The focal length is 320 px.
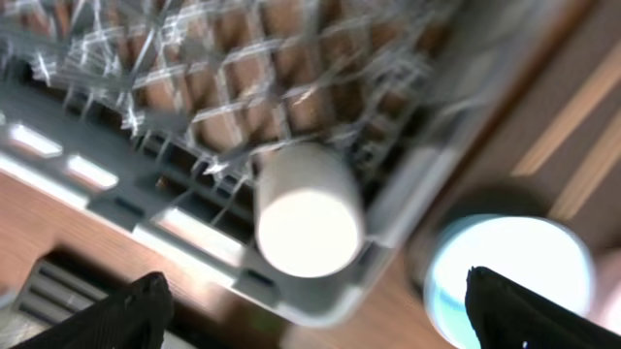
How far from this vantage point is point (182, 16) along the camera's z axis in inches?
9.34

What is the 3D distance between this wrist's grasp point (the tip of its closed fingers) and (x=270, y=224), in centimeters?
8.5

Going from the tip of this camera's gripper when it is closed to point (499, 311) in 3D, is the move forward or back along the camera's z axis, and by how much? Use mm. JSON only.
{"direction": "back", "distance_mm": 17}

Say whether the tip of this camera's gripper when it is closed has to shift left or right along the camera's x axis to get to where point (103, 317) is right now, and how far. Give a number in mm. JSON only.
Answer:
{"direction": "left", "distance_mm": 49}

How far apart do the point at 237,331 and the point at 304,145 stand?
0.194 m

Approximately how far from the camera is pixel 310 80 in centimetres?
25.8

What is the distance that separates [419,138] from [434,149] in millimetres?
27

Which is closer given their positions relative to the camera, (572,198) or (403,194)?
(403,194)

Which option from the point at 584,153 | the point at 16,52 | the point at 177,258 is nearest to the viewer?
the point at 177,258

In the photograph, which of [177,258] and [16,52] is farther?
[16,52]

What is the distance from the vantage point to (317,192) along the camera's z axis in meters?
0.174

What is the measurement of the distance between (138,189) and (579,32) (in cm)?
36.4

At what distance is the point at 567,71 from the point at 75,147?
0.384 metres

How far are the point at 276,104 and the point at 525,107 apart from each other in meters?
0.211

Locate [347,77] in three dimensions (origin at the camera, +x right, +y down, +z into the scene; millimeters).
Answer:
(29, -80, 257)

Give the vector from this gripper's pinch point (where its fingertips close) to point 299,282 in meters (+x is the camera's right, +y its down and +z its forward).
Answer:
(-0.008, 0.036, 0.109)

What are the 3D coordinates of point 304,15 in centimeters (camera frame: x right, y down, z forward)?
(-0.7, -12.4, 24.3)

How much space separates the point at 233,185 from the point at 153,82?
102mm

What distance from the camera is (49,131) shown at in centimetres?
21.4

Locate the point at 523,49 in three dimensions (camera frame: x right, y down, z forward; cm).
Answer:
(11.2, -6.7, 16.6)

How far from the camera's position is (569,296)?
250 millimetres

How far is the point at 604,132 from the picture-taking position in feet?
0.881

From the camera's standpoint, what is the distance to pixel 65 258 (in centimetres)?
28.9

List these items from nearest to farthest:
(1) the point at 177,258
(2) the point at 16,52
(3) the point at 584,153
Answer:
(1) the point at 177,258 < (2) the point at 16,52 < (3) the point at 584,153

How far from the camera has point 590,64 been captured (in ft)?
0.851

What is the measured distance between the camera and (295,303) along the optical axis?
0.193m

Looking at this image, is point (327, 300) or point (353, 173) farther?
point (353, 173)
